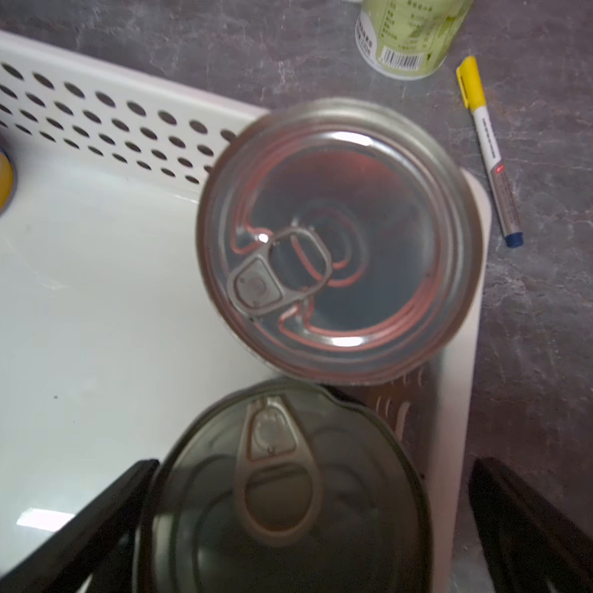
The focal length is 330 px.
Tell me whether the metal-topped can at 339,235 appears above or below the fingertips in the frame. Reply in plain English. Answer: In the frame, the metal-topped can at 339,235 is above the fingertips.
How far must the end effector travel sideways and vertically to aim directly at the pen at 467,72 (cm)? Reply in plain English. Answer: Needs 11.5 centimetres to the right and 11.3 centimetres up to point at the pen at 467,72.
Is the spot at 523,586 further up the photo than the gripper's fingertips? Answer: No.
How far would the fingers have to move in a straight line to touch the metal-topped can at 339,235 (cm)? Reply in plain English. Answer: Distance is 6.8 centimetres.
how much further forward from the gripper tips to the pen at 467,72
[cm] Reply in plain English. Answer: Approximately 23.1 centimetres.
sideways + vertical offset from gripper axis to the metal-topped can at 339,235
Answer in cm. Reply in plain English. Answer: The sideways and vertical offset from the gripper's axis to the metal-topped can at 339,235 is 0.8 centimetres to the right and 5.6 centimetres up.
